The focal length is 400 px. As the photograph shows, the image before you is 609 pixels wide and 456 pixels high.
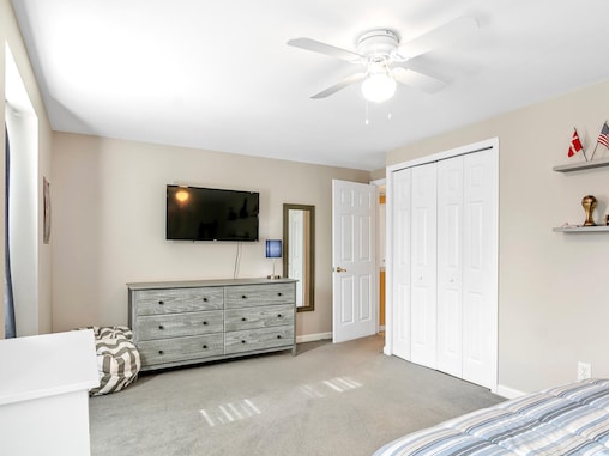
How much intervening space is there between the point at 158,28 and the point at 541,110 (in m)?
2.75

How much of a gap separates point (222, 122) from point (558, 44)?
2596 millimetres

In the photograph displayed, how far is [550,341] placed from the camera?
2.91 m

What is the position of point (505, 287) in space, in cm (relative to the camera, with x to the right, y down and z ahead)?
(167, 50, 325)

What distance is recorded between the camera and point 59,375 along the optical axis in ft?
3.84

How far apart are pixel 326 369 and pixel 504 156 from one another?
8.49 feet

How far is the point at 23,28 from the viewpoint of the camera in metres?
2.09

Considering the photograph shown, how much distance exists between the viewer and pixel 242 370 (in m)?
3.97

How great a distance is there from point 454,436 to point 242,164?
4.05 meters

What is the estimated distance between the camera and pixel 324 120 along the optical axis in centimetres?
355

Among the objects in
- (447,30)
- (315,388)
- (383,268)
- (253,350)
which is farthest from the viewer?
(383,268)

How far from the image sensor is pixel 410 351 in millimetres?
4237

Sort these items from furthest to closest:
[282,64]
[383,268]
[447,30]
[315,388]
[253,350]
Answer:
[383,268] → [253,350] → [315,388] → [282,64] → [447,30]

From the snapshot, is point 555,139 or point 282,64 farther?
point 555,139

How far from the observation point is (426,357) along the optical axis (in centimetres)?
404

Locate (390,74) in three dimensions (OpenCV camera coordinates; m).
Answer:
(0.50, -0.89, 2.31)

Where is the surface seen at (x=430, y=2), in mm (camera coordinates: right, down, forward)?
(578, -1026, 1810)

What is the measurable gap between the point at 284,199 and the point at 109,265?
6.98 ft

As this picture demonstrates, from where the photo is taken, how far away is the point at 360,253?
5.22 meters

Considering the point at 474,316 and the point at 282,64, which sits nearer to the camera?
the point at 282,64

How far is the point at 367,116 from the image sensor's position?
11.1 ft

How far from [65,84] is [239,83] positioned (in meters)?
1.19

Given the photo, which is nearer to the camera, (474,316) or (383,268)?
(474,316)
